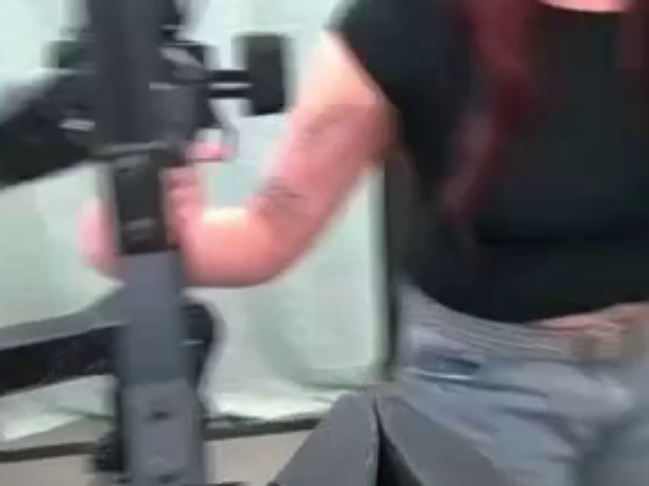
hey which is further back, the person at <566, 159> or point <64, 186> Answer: Point <64, 186>.
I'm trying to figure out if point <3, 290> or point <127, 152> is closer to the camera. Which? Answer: Point <127, 152>.
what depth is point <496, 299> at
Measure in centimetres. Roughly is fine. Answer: 75 centimetres.
